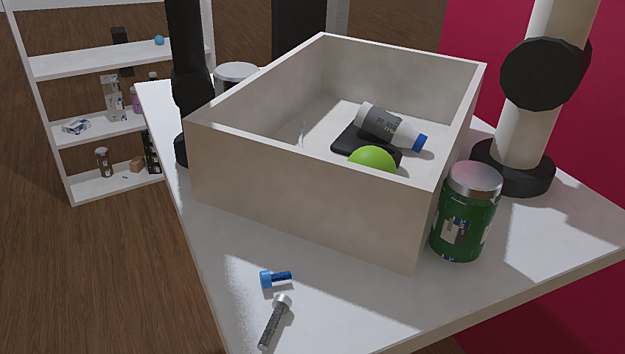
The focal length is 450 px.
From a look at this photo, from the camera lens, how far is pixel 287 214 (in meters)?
0.534

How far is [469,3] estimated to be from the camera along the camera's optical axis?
3.499 feet

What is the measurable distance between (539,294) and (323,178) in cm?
28.9

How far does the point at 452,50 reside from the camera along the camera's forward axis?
1153mm

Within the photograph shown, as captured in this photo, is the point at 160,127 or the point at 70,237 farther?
the point at 70,237

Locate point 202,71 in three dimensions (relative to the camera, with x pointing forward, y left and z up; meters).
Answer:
(0.591, 0.146, 0.139)

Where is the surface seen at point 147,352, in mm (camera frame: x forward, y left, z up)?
(1327, 489, -520)

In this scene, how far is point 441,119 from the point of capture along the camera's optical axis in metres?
0.803

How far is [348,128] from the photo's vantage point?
2.477 feet

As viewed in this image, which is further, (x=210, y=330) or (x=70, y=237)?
(x=70, y=237)

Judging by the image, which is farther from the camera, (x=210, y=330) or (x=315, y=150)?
(x=210, y=330)

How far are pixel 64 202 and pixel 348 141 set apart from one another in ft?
5.248

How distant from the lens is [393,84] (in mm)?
808

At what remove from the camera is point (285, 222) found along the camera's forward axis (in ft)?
1.781

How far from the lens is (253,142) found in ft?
1.637

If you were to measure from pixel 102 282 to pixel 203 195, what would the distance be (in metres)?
1.163

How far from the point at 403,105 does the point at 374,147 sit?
0.950 feet
